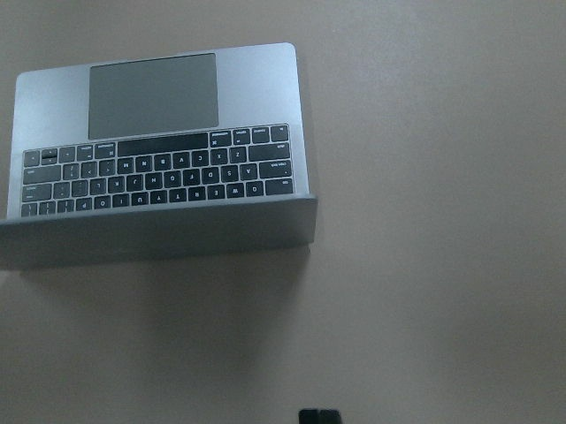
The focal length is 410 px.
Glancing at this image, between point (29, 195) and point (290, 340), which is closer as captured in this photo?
point (290, 340)

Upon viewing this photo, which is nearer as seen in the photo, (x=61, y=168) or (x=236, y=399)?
(x=236, y=399)

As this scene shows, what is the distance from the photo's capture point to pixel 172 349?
1.248 ft

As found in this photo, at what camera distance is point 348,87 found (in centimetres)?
42.4

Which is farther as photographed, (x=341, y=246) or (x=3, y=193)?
(x=3, y=193)

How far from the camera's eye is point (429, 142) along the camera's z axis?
0.41 m

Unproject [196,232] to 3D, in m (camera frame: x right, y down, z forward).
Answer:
(-0.054, 0.014, 0.251)

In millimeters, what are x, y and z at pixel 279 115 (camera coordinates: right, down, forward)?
(-4, -97, 413)

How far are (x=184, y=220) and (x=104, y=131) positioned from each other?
266 millimetres

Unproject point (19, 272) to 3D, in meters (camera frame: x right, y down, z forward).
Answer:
(-0.262, 0.062, 0.405)

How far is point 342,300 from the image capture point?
37.9cm

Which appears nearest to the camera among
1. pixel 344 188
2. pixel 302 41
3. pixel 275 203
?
pixel 275 203

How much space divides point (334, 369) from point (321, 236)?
0.12 meters

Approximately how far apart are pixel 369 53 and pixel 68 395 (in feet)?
1.47

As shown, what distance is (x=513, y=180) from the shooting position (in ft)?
1.29

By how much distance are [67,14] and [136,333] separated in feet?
1.20

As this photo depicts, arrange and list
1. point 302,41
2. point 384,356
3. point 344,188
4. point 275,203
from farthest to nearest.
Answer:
1. point 302,41
2. point 344,188
3. point 384,356
4. point 275,203

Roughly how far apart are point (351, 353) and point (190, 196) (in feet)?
0.69

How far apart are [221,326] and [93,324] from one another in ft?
0.41

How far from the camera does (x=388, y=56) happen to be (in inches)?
16.86

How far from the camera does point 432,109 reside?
16.25 inches

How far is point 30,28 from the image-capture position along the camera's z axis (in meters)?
0.47

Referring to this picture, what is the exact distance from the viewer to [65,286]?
1.310ft
